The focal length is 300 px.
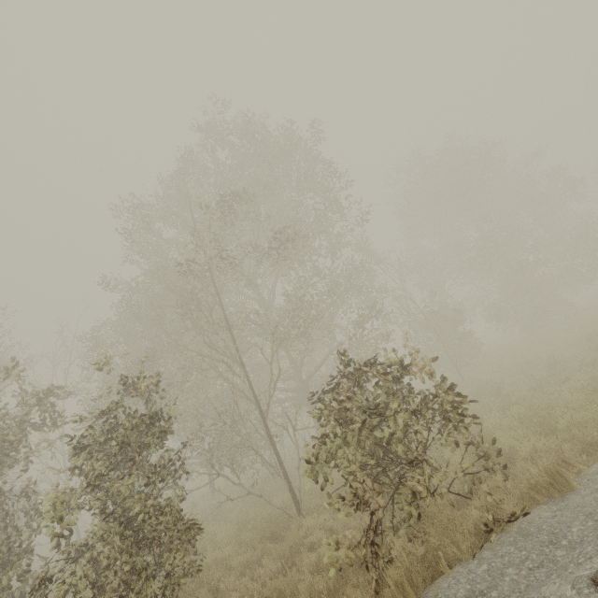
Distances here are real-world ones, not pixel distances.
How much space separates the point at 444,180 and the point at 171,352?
25.9 metres

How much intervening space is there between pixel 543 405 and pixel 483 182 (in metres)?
22.2

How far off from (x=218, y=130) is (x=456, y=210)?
20.8 meters

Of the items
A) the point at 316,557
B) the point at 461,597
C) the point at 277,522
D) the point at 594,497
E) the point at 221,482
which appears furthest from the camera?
the point at 221,482

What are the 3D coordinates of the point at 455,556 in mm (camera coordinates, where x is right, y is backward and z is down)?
(2021, -3861, 3324)

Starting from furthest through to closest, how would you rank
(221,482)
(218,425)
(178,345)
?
(221,482)
(218,425)
(178,345)

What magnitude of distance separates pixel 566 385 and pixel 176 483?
1043cm

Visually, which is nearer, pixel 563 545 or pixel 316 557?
pixel 563 545

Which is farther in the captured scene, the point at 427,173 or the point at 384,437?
the point at 427,173

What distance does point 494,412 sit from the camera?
973 centimetres

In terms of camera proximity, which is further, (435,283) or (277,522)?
(435,283)

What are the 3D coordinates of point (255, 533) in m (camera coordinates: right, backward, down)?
(-1.13, -7.80, 6.11)

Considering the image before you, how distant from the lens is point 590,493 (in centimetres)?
379

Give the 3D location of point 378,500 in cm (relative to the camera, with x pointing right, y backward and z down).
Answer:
(107, -400, 270)

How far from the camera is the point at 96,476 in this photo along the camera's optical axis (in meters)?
4.38

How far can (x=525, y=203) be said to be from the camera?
25609 mm

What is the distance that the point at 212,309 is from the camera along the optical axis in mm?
9578

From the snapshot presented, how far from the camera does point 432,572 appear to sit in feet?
13.9

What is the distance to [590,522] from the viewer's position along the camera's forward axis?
11.0ft

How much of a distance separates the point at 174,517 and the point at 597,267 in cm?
3074

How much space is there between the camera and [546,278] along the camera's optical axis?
22766mm

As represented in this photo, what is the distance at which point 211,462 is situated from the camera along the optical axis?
7.66m

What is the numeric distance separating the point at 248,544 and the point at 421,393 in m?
5.82
